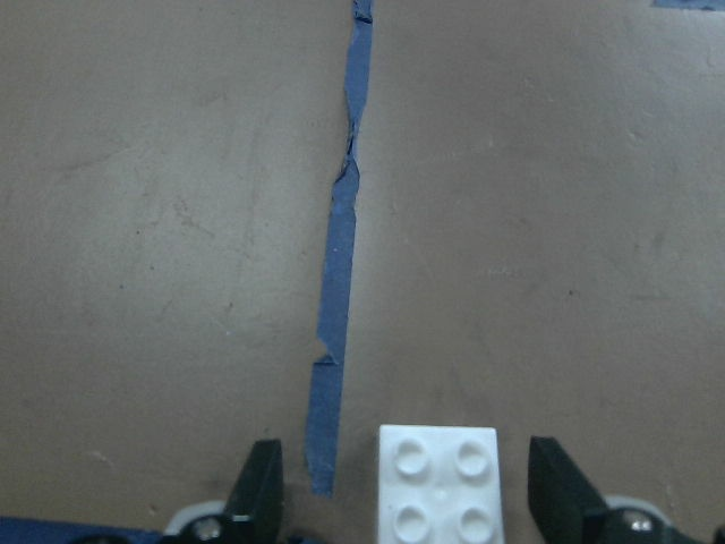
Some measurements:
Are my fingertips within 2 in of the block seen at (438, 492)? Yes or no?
yes

